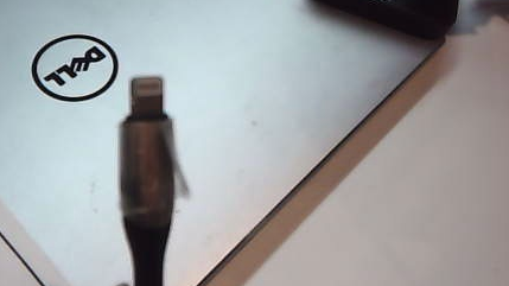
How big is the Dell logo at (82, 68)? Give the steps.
Physical span ~ 3.9 cm
Edge pixels: (32, 68), (116, 68)
Apparent span = 116 - 32 = 84 px
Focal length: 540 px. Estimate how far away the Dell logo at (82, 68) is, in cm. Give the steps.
Depth = focal length * physical span / apparent span = 540 * 3.9 / 84 = 25.1 cm
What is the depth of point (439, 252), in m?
0.241
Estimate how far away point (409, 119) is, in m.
0.281
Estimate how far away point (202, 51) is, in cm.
27.0
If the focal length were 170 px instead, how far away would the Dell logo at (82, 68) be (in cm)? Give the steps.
Depth = focal length * physical span / apparent span = 170 * 3.9 / 84 = 7.9 cm
